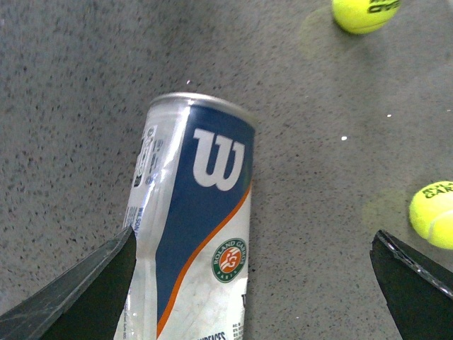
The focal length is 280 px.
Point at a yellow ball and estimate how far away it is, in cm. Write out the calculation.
Location: (359, 17)
Endpoints: (334, 17), (391, 17)
Apparent span = 391 - 334 = 57 px
Physical span ≈ 5.4 cm
Depth = focal length * physical span / apparent span = 280 * 5.4 / 57 = 26.5 cm
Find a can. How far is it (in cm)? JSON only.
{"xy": [187, 212], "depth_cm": 15.3}
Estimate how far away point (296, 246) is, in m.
0.251
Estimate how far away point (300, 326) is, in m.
0.239
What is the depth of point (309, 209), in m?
0.263
